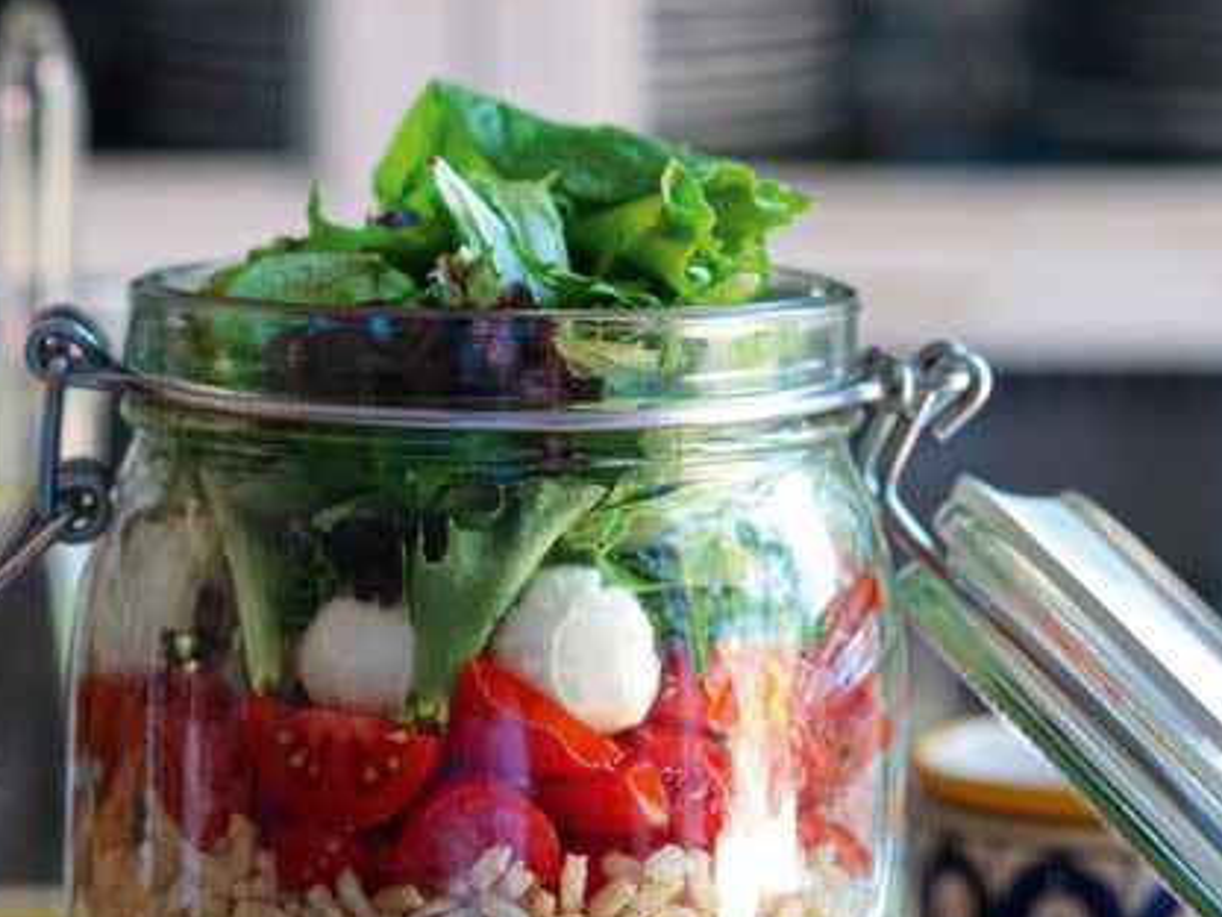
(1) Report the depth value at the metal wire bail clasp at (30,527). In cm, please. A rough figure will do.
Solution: approximately 77 centimeters
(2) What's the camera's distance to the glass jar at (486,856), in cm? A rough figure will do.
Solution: approximately 71 centimeters
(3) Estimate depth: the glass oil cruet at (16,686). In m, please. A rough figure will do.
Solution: approximately 0.93 meters
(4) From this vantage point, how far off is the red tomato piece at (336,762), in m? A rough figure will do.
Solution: approximately 0.71 meters
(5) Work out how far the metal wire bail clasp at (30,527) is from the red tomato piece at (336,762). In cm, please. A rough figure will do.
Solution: approximately 8 centimeters
